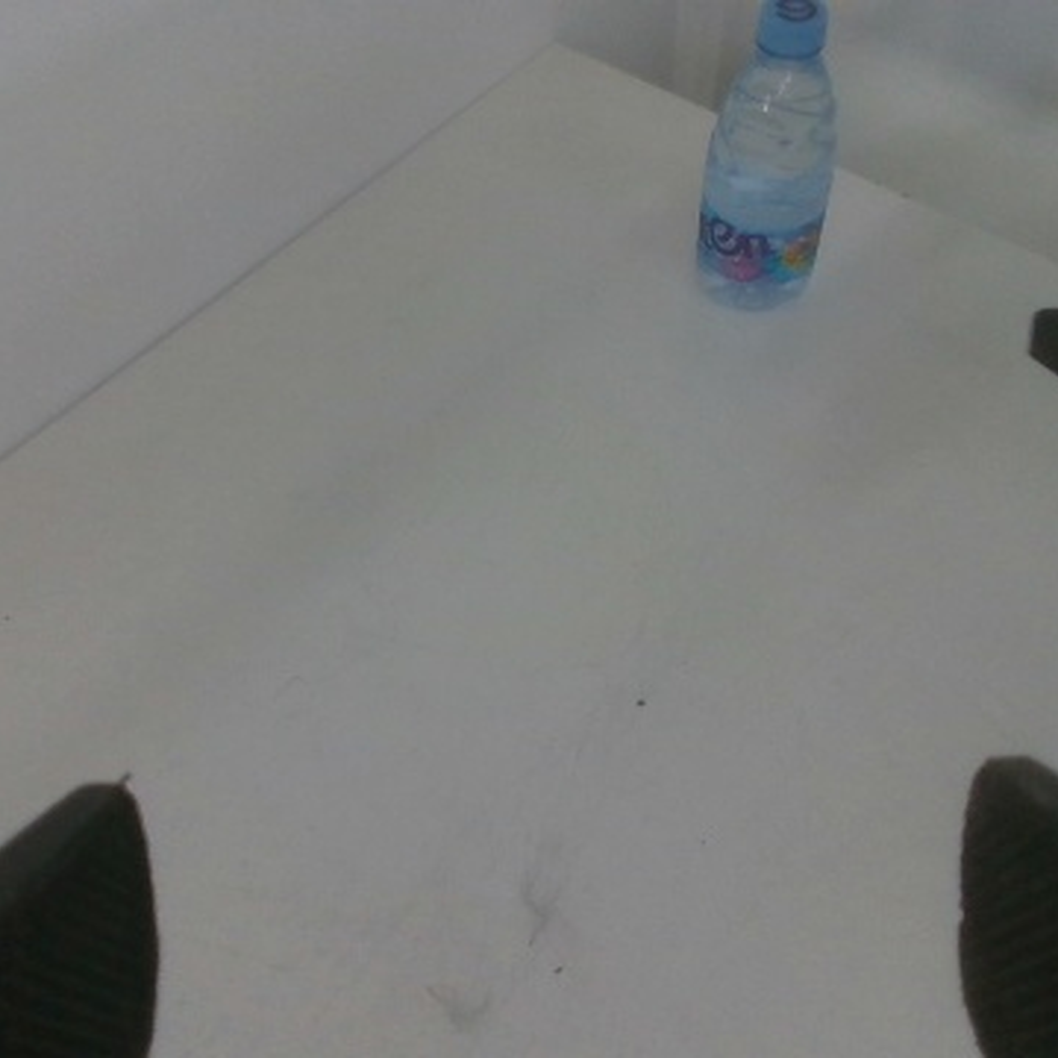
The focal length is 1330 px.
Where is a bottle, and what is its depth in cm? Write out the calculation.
Location: (777, 130)
Edges: (711, 146), (833, 160)
Span in the image = √((833 − 711)² + (160 − 146)²) = 123 px
Physical span ≈ 6.1 cm
Depth = focal length × physical span ÷ span in the image = 1330 × 6.1 ÷ 123 = 66.0 cm
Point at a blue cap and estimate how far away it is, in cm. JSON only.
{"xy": [794, 45], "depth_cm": 60.3}
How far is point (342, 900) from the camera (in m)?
0.555
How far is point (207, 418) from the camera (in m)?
0.726
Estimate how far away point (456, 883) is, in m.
0.555
